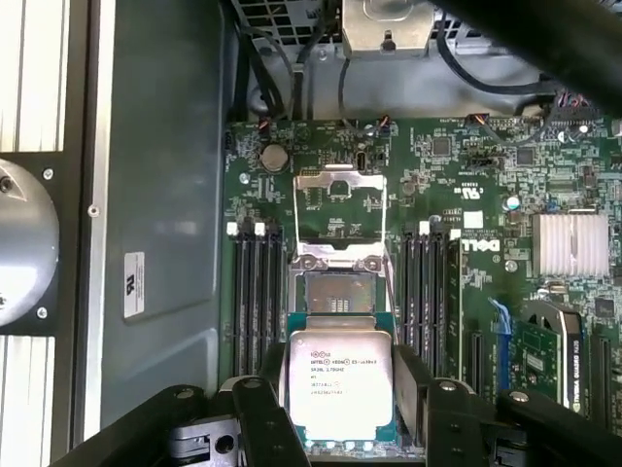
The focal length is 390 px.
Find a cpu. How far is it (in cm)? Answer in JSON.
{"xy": [341, 384], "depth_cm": 14.9}
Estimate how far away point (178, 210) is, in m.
0.225
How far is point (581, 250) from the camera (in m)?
0.254
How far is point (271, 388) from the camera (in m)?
0.106
